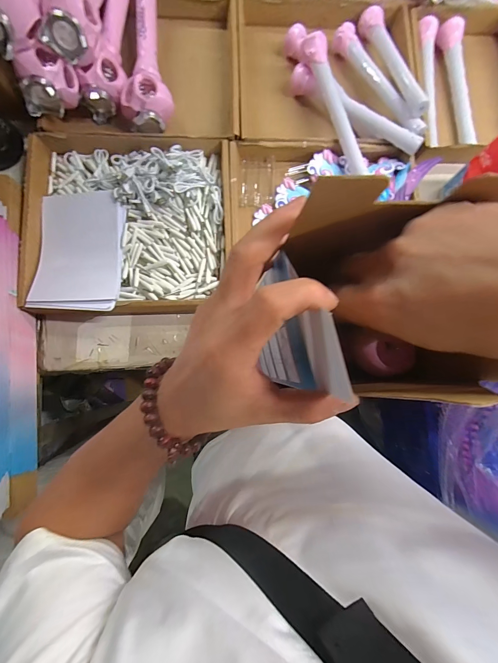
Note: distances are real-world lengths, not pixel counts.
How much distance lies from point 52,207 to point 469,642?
0.775 meters

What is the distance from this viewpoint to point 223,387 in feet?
0.529

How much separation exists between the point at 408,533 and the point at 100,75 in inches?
33.23

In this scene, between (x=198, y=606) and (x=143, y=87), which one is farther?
(x=143, y=87)

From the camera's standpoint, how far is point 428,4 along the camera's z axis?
0.703 metres

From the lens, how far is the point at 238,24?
0.670 metres

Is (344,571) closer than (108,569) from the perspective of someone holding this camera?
Yes

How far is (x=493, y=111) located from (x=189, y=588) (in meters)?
1.104

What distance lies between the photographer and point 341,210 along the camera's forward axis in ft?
0.465

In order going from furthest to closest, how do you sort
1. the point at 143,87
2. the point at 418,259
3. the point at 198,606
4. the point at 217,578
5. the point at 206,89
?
the point at 206,89 > the point at 143,87 > the point at 217,578 > the point at 198,606 > the point at 418,259

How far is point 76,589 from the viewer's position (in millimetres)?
202

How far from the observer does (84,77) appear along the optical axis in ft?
1.952

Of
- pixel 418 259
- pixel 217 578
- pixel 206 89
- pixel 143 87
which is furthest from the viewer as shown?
pixel 206 89

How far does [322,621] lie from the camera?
0.158m

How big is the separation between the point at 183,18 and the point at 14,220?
0.591 metres

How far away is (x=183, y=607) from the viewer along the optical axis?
0.171 m

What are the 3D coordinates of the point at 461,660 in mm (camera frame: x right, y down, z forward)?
(93, 144, 134)

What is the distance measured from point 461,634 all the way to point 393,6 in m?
1.100

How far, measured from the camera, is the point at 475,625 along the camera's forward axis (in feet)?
0.488

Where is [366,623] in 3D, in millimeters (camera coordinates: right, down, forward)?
(59, 148, 155)

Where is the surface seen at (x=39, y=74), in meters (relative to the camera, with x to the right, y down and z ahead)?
(-0.367, -0.450, 0.536)

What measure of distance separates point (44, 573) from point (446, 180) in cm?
89.2
